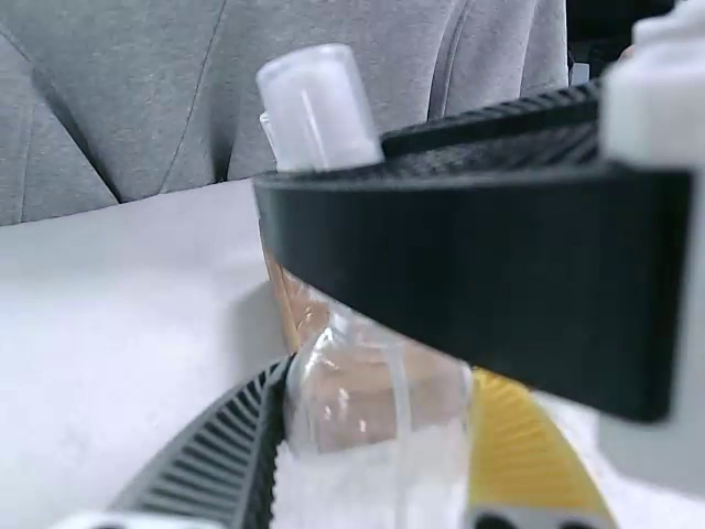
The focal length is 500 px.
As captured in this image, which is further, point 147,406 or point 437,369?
point 147,406

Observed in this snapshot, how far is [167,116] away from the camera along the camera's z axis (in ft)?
1.521

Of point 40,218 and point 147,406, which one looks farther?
point 40,218

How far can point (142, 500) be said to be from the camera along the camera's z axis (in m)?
0.078

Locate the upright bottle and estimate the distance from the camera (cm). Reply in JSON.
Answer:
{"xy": [369, 408], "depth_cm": 10.9}

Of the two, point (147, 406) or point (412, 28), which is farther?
point (412, 28)

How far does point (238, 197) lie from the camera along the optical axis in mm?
491

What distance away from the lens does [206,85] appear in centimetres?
45.5

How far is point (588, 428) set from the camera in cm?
26.2

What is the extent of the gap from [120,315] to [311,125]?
12.80 inches

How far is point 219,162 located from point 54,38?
169 millimetres

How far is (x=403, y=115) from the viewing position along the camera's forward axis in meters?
0.531

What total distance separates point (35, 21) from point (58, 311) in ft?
0.750

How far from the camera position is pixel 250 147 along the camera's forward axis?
496mm

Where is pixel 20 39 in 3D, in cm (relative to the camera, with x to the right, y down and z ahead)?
(-26.5, -18.0, 39.3)

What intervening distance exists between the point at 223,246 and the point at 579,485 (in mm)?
380

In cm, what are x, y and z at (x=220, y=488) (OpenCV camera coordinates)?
(-2.2, 3.7, 8.3)

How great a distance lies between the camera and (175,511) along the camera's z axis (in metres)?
0.077
